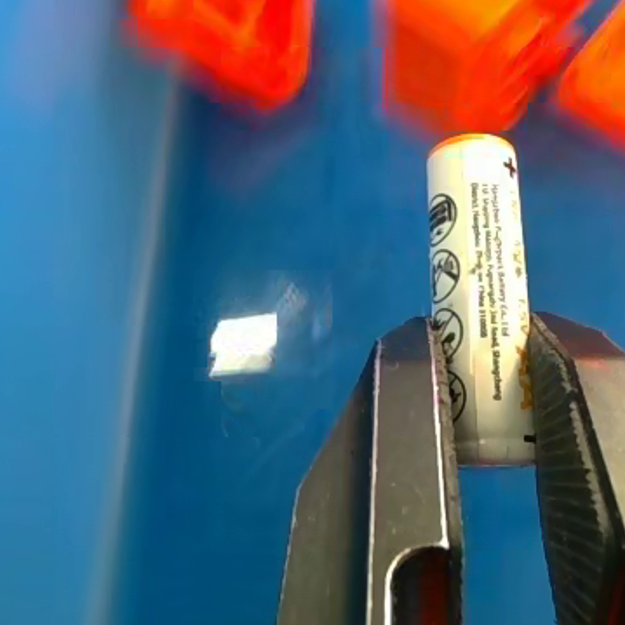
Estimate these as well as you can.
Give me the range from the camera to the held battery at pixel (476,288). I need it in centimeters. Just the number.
10.2
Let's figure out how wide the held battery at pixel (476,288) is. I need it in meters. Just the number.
0.014
